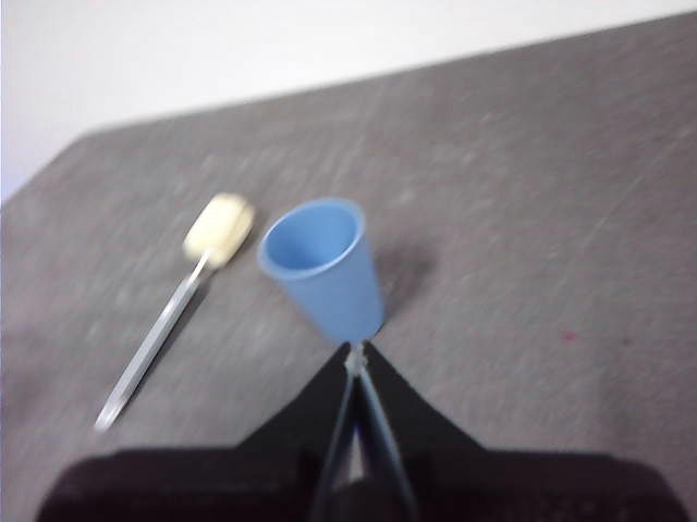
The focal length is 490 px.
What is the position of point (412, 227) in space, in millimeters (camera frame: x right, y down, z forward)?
(56, -32, 496)

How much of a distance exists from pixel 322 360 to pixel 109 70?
791 mm

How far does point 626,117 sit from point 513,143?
0.11 m

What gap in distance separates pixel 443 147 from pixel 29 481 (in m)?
0.52

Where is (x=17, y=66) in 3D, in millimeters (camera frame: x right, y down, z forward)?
(-662, -377, 956)

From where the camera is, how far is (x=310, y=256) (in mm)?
414

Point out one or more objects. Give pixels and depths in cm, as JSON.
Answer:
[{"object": "cup", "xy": [325, 269], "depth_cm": 33.4}, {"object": "brush", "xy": [180, 299], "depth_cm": 49.6}]

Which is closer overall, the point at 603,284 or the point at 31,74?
the point at 603,284

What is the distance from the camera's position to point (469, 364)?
368 millimetres

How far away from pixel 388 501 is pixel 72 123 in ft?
3.85

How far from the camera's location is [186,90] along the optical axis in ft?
2.97

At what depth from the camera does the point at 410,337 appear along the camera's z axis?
402 mm

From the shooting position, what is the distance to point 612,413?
1.027 ft

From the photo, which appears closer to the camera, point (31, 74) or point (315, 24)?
point (315, 24)

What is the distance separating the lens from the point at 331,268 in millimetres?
334

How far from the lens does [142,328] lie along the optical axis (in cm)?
51.2

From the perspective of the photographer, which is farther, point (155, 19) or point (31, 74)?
point (31, 74)

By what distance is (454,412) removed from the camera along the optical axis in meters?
0.34
